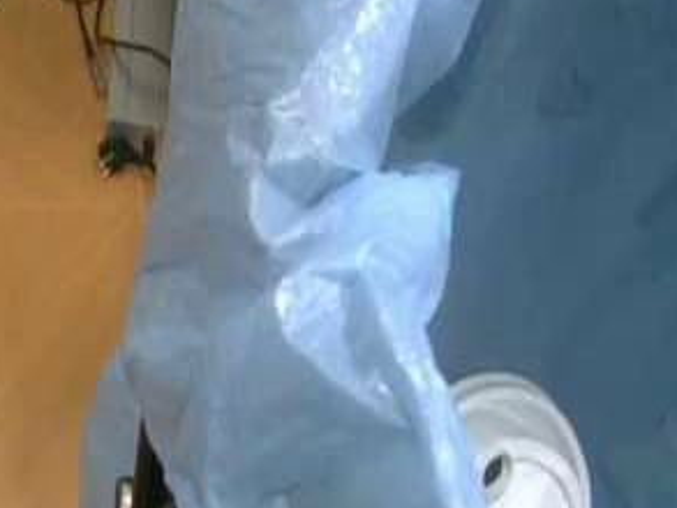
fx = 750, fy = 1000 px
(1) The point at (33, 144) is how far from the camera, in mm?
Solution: Roughly 968 millimetres.
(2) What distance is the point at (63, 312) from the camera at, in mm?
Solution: Roughly 885 millimetres.
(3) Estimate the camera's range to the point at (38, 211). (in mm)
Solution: Roughly 929 millimetres.
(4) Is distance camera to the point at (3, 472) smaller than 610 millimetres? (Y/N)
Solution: N.
